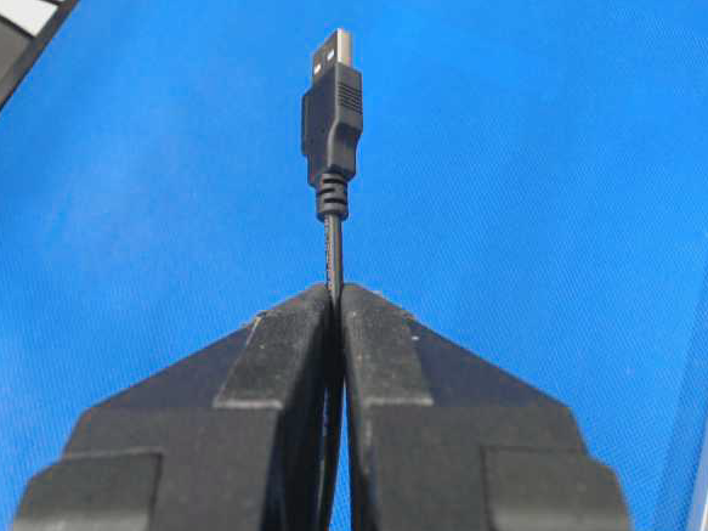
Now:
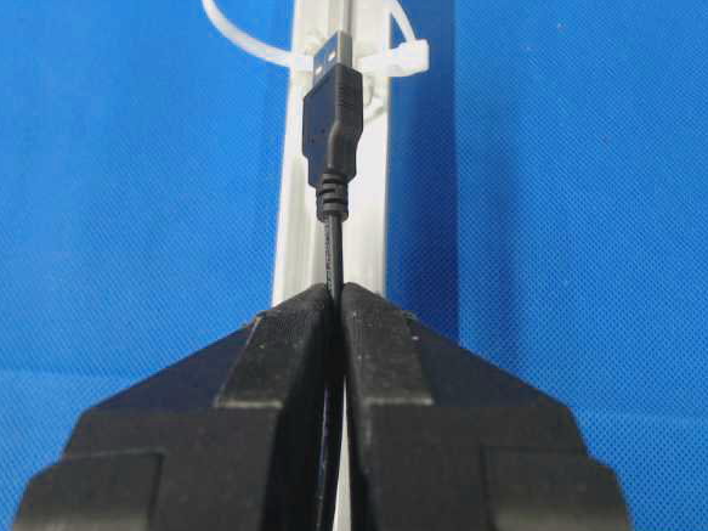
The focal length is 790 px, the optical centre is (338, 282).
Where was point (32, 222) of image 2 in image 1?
out of view
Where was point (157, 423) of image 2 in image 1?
on the gripper
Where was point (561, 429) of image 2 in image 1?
on the gripper
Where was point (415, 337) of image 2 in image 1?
on the gripper
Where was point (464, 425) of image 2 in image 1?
on the gripper
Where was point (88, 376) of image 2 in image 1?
out of view
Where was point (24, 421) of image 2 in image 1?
out of view
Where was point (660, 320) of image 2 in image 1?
out of view
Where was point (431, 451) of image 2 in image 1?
on the gripper
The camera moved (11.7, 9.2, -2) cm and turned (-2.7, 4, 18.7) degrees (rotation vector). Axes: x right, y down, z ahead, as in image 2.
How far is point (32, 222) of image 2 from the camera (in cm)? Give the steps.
Match in image 1: out of view, so can't triangulate
Estimated depth ≈ 24.3 cm
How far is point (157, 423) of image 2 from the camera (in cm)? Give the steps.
Match in image 1: it moves with the camera, so can't triangulate
Estimated depth ≈ 7.6 cm
